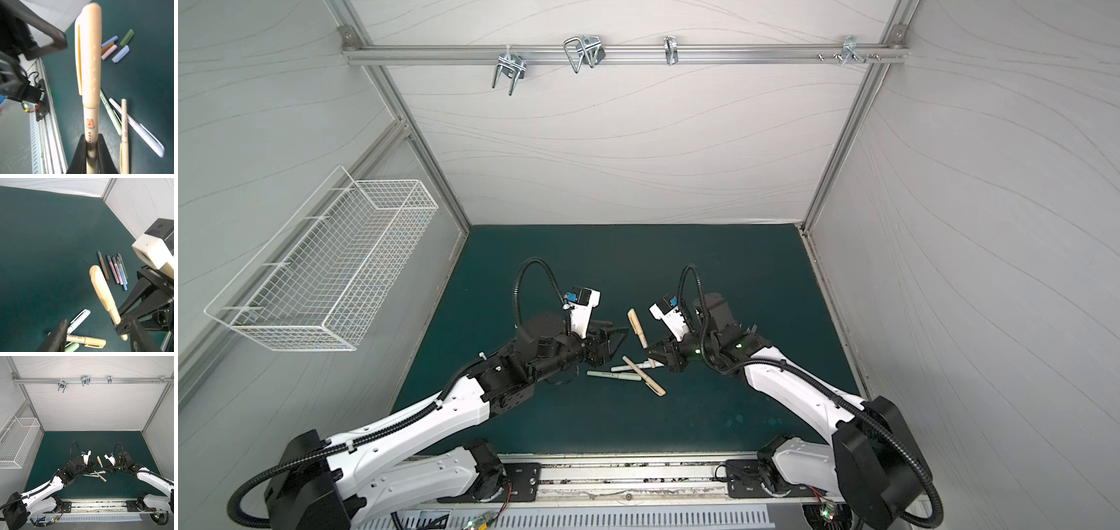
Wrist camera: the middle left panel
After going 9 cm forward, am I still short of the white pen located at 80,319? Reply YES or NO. YES
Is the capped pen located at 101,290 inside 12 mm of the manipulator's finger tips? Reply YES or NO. NO
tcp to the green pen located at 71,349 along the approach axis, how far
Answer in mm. Still 70 mm.
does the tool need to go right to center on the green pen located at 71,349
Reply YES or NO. NO
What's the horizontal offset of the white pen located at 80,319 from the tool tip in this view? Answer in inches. 1.6 in to the left, more or less.
